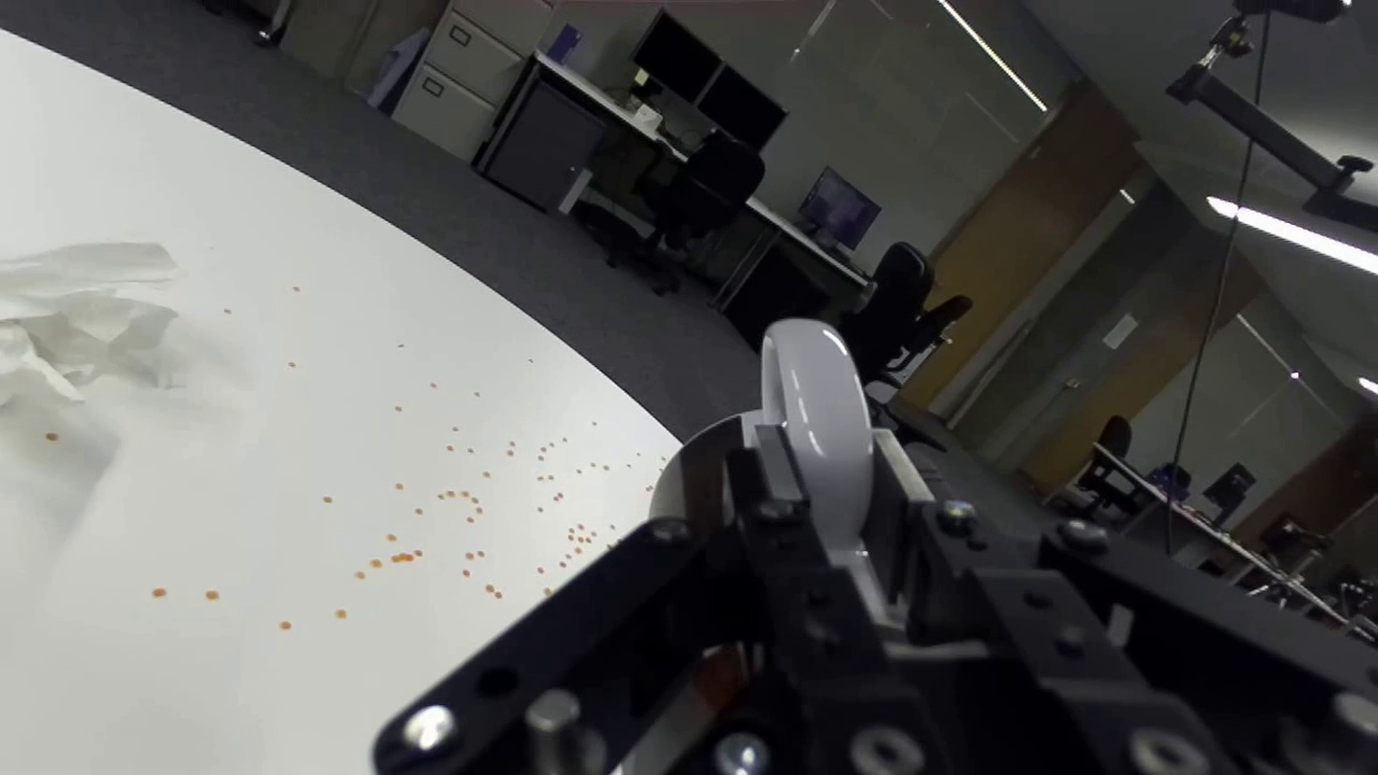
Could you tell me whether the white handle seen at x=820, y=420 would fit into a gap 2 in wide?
yep
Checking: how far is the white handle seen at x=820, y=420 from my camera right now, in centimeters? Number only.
15.5
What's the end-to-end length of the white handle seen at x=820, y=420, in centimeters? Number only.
5.3
